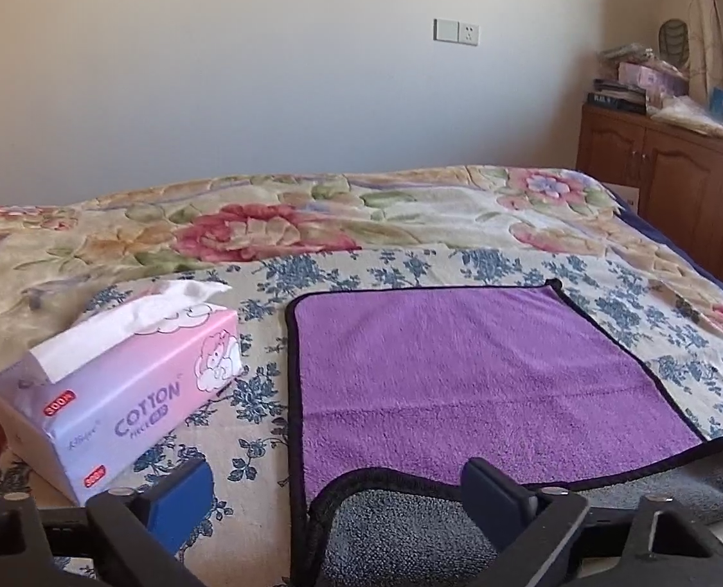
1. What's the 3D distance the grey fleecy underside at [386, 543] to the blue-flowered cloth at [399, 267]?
15.3 in.
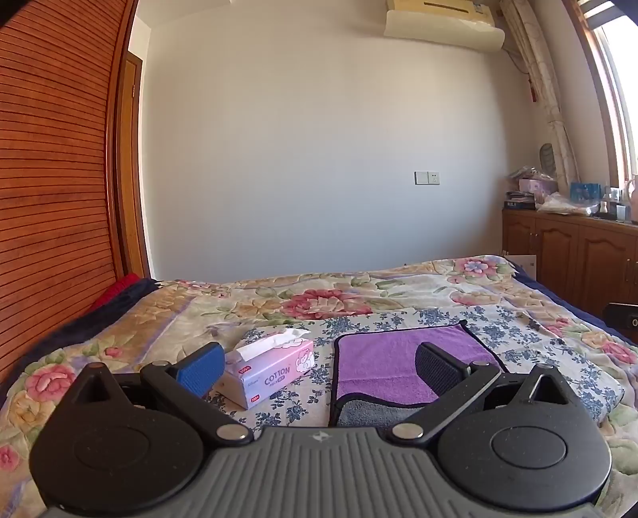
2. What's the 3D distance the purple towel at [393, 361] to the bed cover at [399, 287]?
20.9 in.
